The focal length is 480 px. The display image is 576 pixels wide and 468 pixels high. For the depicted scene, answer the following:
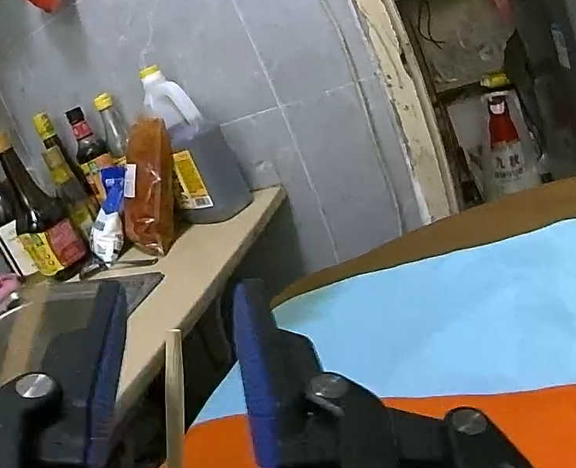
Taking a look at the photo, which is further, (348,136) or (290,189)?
(290,189)

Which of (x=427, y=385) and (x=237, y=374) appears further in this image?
(x=237, y=374)

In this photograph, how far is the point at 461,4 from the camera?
163.5 centimetres

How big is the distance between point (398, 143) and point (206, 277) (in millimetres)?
334

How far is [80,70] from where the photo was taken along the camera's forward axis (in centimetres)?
76.3

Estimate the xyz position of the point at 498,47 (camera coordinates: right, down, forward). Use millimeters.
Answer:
(852, -667, 1633)

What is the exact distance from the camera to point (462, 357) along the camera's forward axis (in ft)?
0.955

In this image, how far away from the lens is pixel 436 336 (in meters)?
0.316

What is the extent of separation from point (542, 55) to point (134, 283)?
1153mm

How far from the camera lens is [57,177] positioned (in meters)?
0.761

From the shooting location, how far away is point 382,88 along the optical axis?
0.648 meters

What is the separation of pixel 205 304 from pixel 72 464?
1.568 ft

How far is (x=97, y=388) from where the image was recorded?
0.075 metres

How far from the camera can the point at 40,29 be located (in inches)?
29.22

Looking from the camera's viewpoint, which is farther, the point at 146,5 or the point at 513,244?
the point at 146,5

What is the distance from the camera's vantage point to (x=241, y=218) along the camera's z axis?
70.0cm

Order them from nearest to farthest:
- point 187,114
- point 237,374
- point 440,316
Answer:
point 440,316
point 237,374
point 187,114

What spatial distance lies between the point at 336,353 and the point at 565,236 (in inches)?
7.87

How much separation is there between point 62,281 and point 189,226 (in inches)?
9.17

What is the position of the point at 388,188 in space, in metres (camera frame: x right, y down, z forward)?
(0.154, -0.065, 0.720)

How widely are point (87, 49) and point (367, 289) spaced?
646 millimetres

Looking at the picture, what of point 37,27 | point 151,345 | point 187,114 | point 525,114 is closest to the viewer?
point 151,345

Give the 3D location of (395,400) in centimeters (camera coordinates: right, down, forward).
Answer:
(7.0, 10.3, 28.1)
